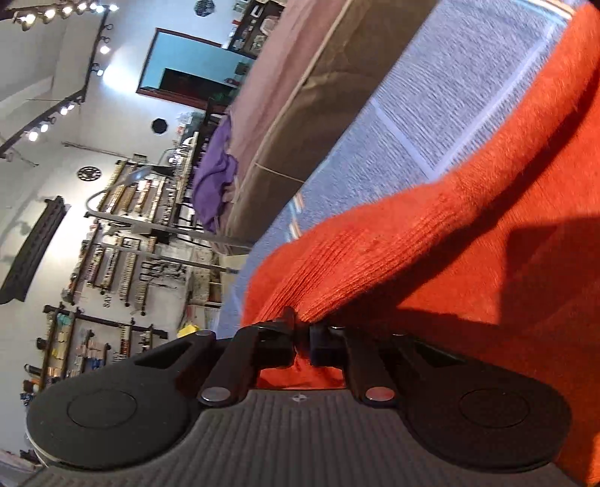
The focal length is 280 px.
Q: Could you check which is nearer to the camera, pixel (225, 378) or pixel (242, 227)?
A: Pixel (225, 378)
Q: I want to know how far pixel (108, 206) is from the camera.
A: 3.547 m
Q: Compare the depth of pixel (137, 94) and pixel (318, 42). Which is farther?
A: Pixel (137, 94)
